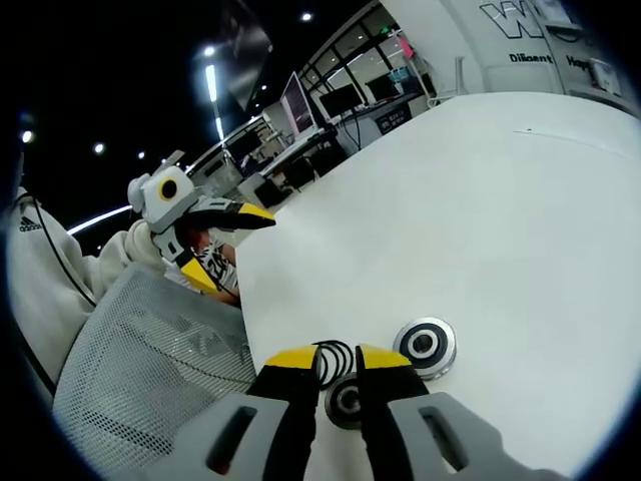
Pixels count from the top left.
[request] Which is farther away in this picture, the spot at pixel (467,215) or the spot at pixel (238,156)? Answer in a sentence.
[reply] Looking at the spot at pixel (467,215) and the spot at pixel (238,156), the one further back is the spot at pixel (238,156).
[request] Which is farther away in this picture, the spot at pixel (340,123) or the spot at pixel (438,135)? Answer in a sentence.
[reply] Looking at the spot at pixel (340,123) and the spot at pixel (438,135), the one further back is the spot at pixel (340,123).
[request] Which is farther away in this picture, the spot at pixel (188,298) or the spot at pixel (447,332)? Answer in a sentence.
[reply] Looking at the spot at pixel (188,298) and the spot at pixel (447,332), the one further back is the spot at pixel (188,298).
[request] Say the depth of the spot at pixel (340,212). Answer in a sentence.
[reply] The z-distance from the camera to the spot at pixel (340,212) is 13.9 in.
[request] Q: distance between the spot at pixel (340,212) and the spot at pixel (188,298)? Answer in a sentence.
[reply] The straight-line distance between the spot at pixel (340,212) and the spot at pixel (188,298) is 10.8 in.
